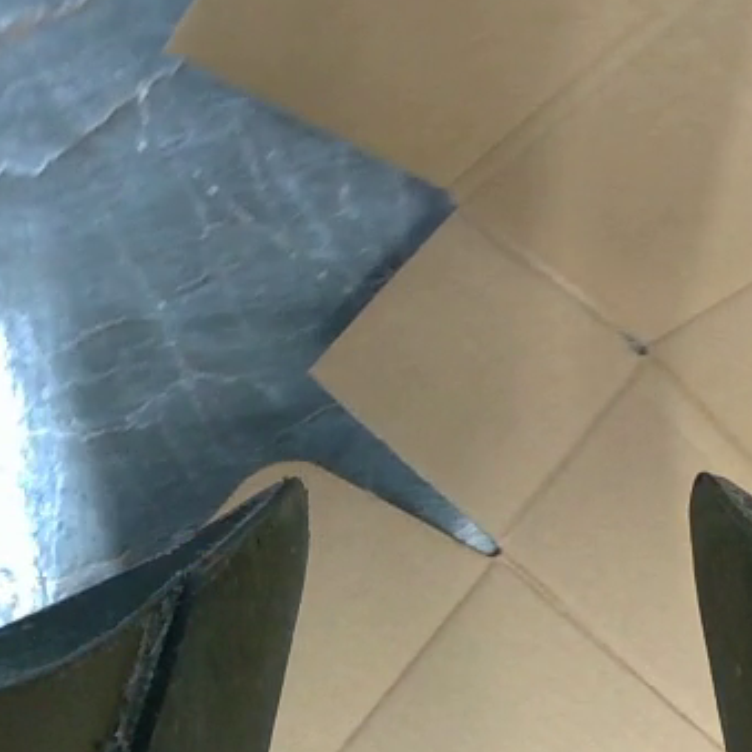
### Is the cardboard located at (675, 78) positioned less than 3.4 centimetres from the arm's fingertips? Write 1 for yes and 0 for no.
0

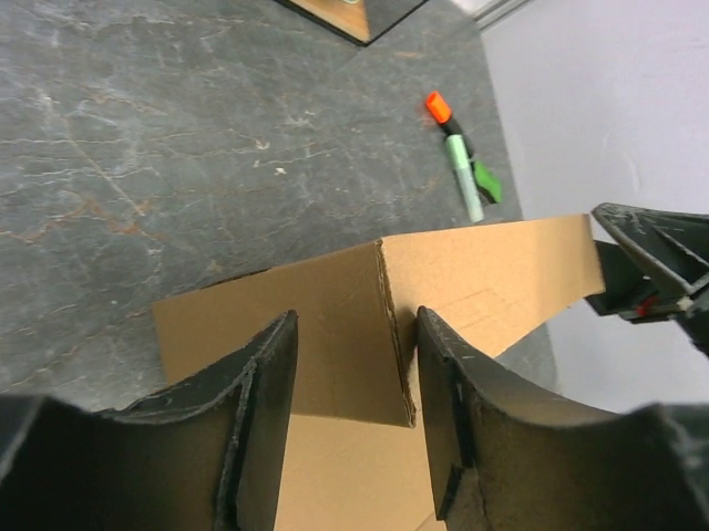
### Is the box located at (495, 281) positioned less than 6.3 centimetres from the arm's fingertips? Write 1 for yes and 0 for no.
0

